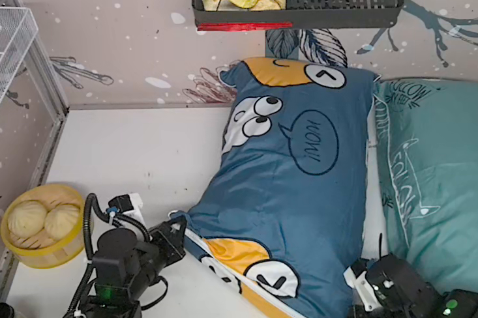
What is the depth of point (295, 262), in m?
0.839
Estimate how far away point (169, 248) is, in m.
0.784
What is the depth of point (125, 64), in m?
1.186
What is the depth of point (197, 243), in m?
0.866
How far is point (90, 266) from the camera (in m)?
0.675
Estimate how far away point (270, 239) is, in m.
0.844
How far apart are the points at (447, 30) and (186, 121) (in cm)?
69.1
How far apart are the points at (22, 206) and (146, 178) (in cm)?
26.0
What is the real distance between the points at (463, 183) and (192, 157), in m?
0.599
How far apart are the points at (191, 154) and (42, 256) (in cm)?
38.6
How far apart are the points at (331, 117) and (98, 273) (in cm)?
56.6
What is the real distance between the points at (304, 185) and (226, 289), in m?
0.246
